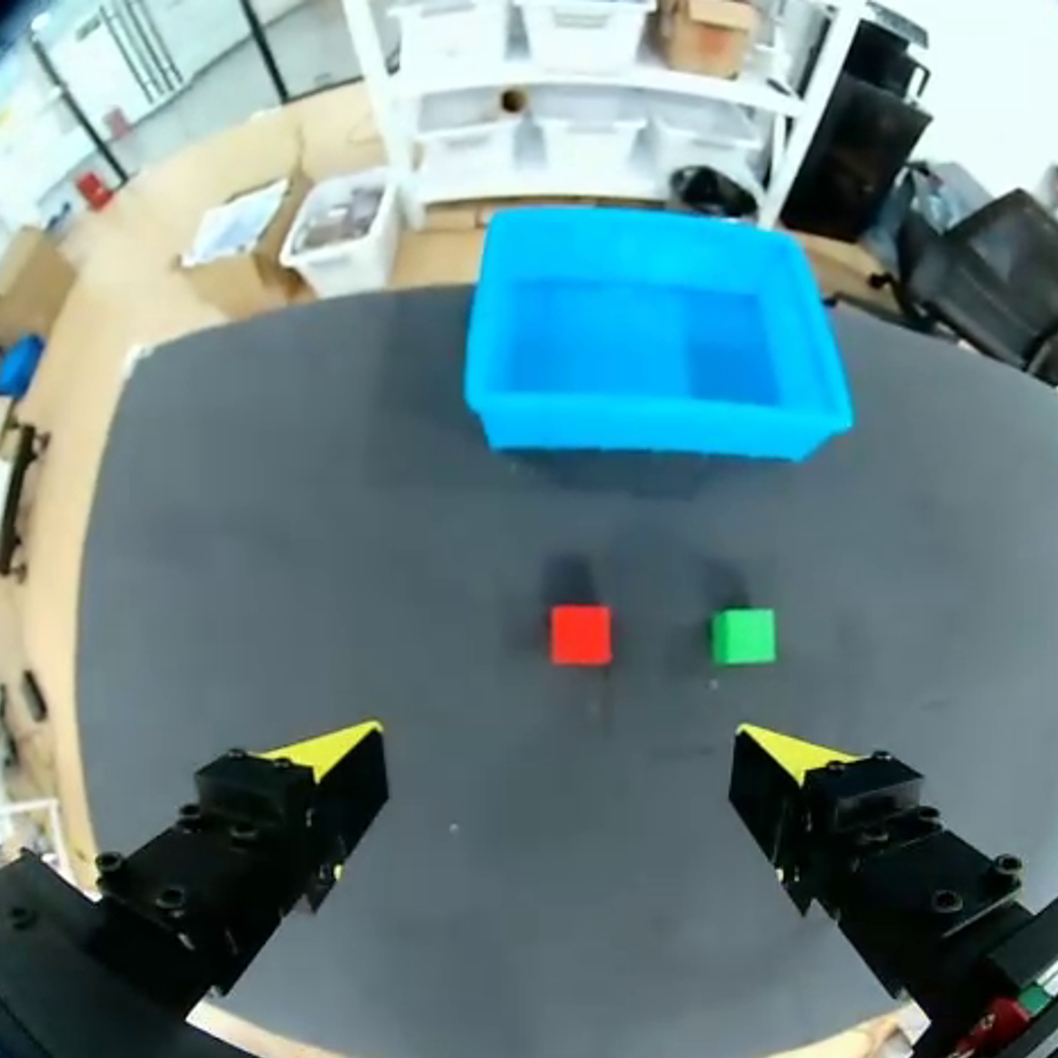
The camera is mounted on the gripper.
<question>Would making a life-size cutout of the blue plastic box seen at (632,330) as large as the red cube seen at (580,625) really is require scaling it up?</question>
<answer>no</answer>
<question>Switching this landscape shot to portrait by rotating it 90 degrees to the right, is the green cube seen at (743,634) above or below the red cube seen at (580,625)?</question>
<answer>below</answer>
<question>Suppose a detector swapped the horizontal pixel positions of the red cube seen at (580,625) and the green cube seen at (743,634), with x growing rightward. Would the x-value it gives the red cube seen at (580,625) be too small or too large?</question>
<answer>too large</answer>
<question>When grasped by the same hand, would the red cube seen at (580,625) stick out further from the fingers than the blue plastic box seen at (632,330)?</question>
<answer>no</answer>
